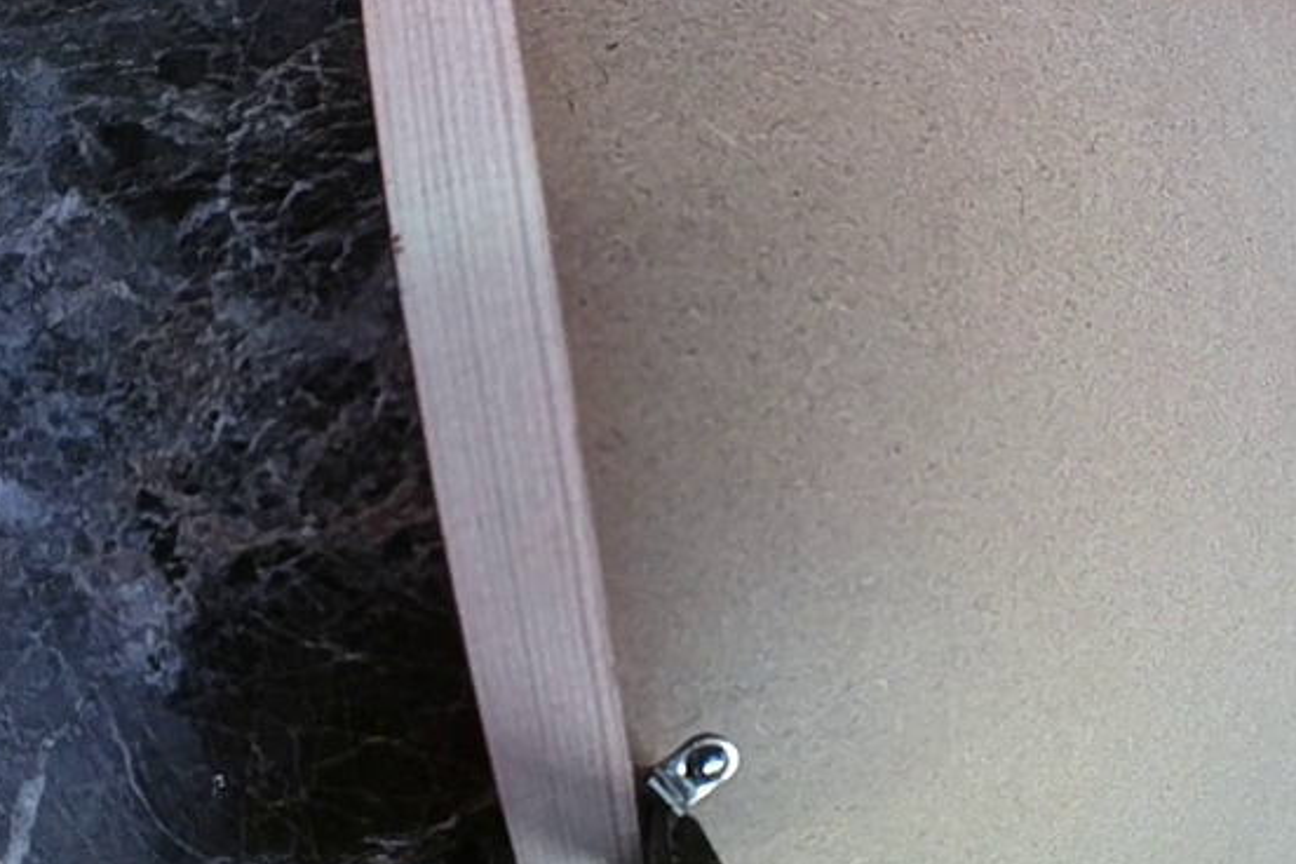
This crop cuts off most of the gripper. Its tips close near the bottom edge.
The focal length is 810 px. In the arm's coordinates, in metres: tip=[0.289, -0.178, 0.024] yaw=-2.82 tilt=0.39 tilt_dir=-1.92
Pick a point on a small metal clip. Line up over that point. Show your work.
Small metal clip: pixel (705, 761)
Going straight down, the gripper lands at: (563, 803)
Gap right in the picture: about 0.020 m
Gap up in the picture: about 0.005 m
Picture right, in the arm's axes = (cos(yaw), sin(yaw)) = (cos(-2.82), sin(-2.82)) = (-0.949, -0.316)
Picture up, in the arm's axes = (-sin(yaw), cos(yaw)) = (0.316, -0.949)
Move = gap right * picture right + gap up * picture up = 0.020 * (-0.949, -0.316) + 0.005 * (0.316, -0.949) = (-0.017, -0.011) m
New position = tip + move = (0.289, -0.178) + (-0.017, -0.011) = (0.272, -0.189) m
Distance to move = sqrt((-0.017)^2 + (-0.011)^2) = 0.02025 m
Lined up before moving (within 0.02 m)? 0.02025 >= 0.02, so no
